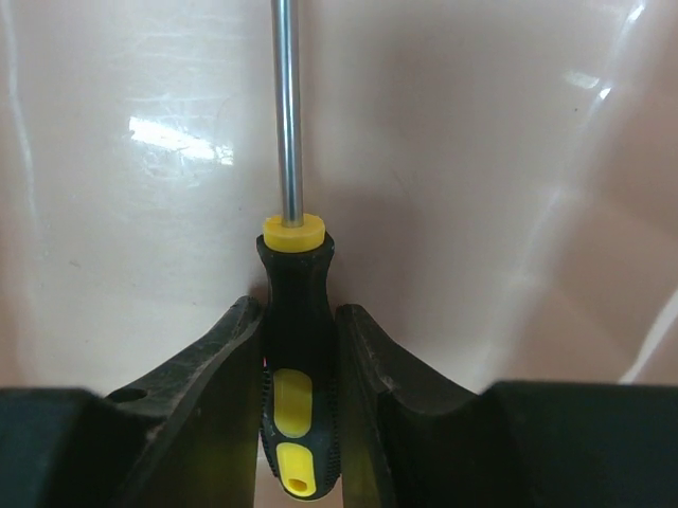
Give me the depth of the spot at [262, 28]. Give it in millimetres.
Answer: Close to 105 millimetres.
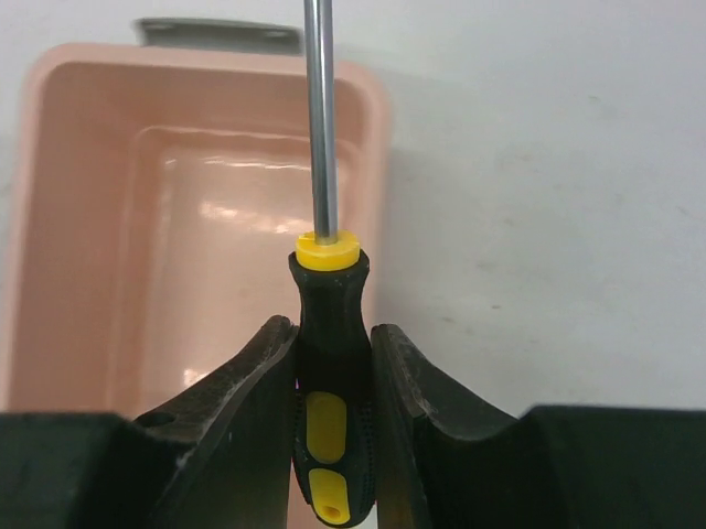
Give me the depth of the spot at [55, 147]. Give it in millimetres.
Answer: Close to 291 millimetres.
